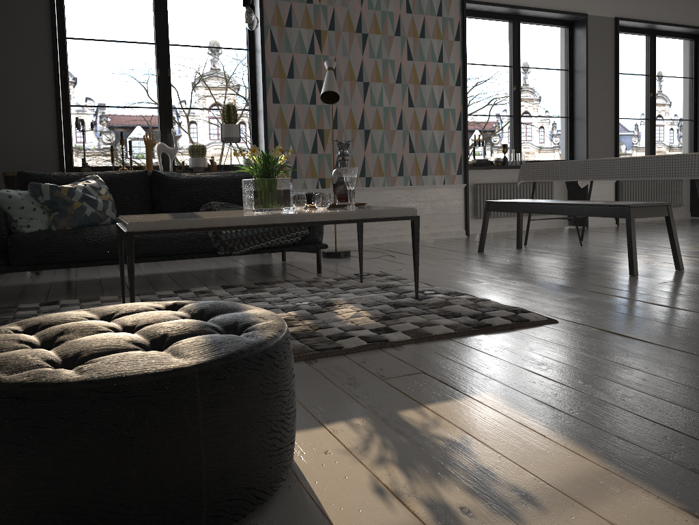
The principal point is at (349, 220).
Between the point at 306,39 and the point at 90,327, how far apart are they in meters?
5.06

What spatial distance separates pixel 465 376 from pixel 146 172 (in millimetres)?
3176

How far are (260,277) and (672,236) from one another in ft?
9.22

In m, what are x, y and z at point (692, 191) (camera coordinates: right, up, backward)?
(4.93, 0.42, -8.69)

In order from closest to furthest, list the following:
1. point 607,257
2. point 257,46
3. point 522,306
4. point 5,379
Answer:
1. point 5,379
2. point 522,306
3. point 607,257
4. point 257,46

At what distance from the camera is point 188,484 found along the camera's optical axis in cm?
105

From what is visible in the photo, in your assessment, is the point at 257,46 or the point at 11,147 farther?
the point at 257,46

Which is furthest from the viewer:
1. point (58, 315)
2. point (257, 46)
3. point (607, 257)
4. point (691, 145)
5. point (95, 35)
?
point (95, 35)

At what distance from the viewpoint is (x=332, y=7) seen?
6.07 meters

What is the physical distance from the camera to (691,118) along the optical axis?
8566 millimetres

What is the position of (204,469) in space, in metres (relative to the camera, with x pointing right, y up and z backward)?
(-0.26, -0.44, -1.07)

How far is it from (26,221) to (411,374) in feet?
9.20

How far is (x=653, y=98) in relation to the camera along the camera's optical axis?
8220 millimetres

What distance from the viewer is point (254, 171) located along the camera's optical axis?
3.18 meters

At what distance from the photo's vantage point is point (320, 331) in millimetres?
2569

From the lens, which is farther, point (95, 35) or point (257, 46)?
point (95, 35)

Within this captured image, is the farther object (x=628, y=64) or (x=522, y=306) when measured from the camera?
(x=628, y=64)

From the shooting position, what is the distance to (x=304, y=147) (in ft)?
19.7

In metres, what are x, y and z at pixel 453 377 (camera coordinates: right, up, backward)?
(0.34, -0.51, -2.00)

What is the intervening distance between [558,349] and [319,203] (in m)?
1.53

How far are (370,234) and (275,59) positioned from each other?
2.00 m

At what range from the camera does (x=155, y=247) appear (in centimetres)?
383

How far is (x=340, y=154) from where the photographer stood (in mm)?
3587
